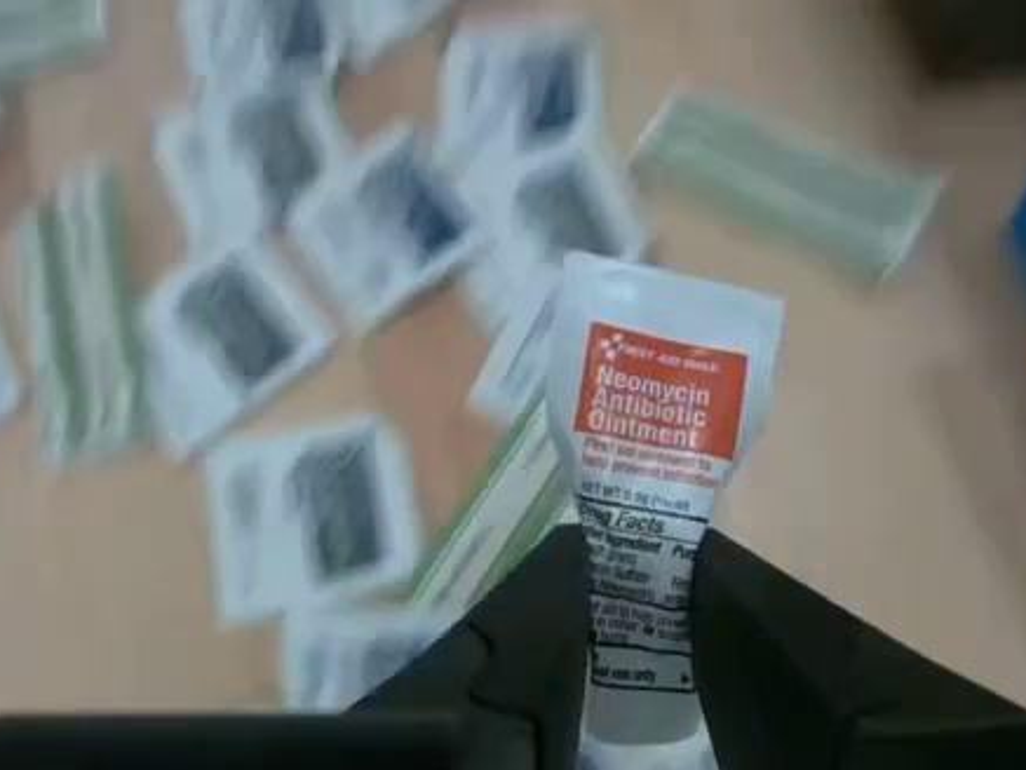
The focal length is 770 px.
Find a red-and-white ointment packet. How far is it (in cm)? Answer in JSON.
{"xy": [665, 339], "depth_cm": 9.9}
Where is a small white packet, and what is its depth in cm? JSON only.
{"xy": [238, 332], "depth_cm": 22.4}
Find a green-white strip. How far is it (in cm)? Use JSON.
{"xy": [76, 259], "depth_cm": 22.9}
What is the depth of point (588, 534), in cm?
10.3
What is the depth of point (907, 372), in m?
0.22
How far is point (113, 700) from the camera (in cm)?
19.8
